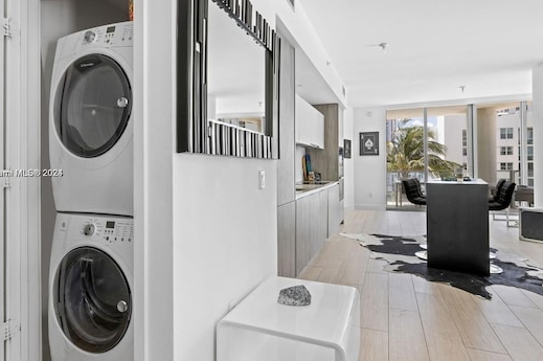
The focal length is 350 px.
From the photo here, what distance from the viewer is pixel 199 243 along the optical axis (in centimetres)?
151

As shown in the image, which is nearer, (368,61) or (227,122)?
(227,122)

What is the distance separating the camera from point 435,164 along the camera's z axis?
8650 millimetres

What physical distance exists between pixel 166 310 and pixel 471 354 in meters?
1.80

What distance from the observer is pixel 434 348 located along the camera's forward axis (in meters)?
2.15

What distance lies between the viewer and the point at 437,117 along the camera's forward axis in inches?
343

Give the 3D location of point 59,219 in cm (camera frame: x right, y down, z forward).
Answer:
(-109, 20, 178)

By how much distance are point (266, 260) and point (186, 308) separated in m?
0.96

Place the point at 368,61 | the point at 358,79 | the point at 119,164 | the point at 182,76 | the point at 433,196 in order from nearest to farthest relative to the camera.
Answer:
the point at 182,76
the point at 119,164
the point at 433,196
the point at 368,61
the point at 358,79

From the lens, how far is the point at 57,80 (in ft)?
5.72

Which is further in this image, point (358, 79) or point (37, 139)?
point (358, 79)

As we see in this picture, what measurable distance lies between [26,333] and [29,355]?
0.12 metres

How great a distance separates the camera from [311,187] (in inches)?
165

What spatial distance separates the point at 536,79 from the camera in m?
5.31

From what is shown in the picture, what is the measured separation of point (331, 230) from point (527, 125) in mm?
5928

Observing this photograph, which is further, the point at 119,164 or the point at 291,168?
the point at 291,168

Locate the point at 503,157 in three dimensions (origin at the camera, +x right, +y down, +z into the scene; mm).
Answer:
(5324, -533, 8194)

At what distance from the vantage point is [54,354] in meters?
1.77

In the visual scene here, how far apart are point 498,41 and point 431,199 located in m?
2.37

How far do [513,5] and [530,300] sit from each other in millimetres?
2717

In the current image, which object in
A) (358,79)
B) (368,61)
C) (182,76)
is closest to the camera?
(182,76)

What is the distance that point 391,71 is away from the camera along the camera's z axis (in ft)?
19.0

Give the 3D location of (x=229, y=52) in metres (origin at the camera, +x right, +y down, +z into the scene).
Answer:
(-0.21, -0.64, 1.74)
